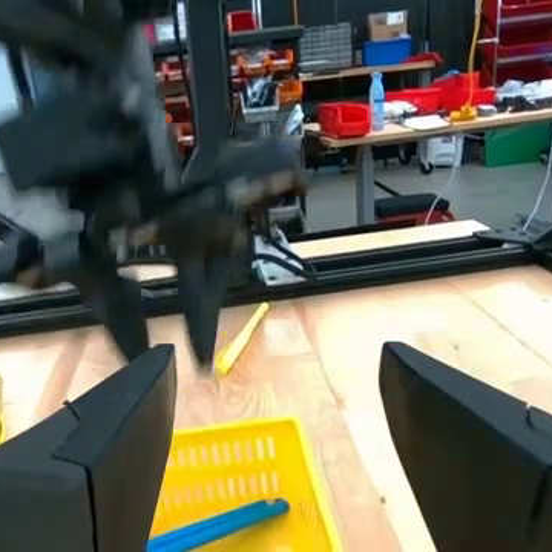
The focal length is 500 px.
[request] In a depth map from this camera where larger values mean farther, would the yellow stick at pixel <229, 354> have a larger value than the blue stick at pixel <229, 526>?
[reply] yes
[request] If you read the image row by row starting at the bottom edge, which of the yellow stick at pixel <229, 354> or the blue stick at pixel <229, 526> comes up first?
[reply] the blue stick
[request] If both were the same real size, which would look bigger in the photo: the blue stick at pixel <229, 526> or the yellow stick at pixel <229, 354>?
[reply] the blue stick
